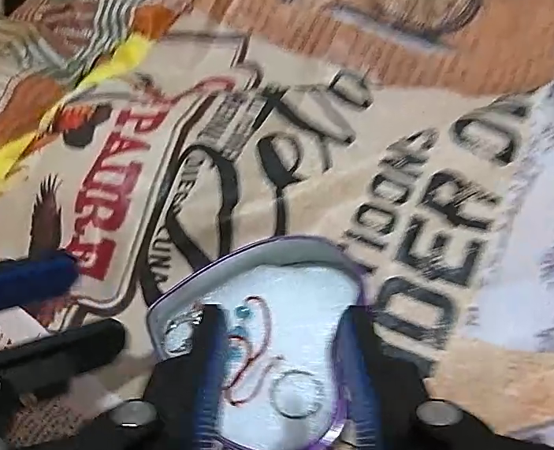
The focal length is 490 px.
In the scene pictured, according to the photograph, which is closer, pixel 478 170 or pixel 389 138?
pixel 478 170

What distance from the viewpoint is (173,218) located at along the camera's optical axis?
270mm

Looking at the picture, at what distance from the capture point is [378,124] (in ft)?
1.059

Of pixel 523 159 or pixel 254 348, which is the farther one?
pixel 523 159

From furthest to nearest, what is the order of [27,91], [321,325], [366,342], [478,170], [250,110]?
[27,91] → [250,110] → [478,170] → [321,325] → [366,342]

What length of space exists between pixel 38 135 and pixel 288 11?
9.80 inches

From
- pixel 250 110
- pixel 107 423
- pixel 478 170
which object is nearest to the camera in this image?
pixel 107 423

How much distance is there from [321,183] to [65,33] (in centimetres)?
78.7

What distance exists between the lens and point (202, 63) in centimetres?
43.2

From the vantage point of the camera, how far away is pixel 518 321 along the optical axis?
0.207 m

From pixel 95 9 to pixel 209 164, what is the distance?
2.388 feet

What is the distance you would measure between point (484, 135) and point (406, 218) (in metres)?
0.073

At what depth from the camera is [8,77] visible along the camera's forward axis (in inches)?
27.55

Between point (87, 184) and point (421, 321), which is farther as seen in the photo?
point (87, 184)

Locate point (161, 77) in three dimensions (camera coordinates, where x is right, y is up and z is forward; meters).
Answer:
(-0.105, 0.133, 0.420)

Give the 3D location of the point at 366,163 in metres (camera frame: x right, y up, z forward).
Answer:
(0.049, 0.034, 0.263)

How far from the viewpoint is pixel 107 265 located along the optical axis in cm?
26.8

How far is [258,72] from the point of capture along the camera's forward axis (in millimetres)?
421

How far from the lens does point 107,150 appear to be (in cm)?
30.0

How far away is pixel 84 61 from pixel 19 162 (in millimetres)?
516

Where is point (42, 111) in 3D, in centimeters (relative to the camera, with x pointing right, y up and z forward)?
(-35.2, 16.7, 65.8)

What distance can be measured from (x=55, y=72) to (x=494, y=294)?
2.463ft

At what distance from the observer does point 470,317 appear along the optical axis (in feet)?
0.708
